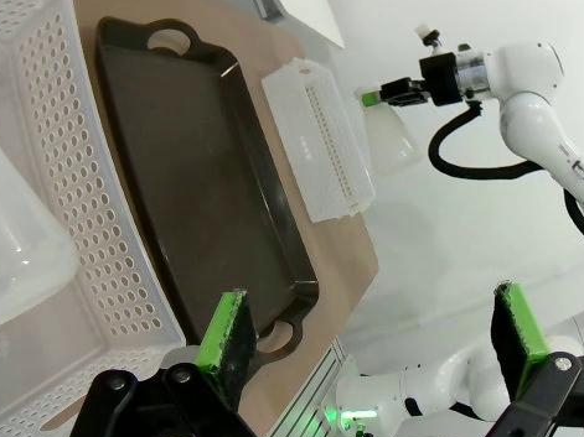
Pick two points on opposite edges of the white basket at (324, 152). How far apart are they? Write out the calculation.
Real span ≈ 27.1 cm
Opposite edges: (290, 62), (346, 214)
Apparent span = √((346 - 290)² + (214 - 62)²) = 162 px
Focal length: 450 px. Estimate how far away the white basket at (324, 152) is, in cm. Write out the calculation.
Distance = focal length × real span / apparent span = 450 × 27.1 / 162 = 75.3 cm
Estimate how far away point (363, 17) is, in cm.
157.5
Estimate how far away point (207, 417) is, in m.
0.08
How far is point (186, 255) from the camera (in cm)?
42.5
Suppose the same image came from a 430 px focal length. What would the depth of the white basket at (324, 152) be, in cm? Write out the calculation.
Distance = focal length × real span / apparent span = 430 × 27.1 / 162 = 71.9 cm
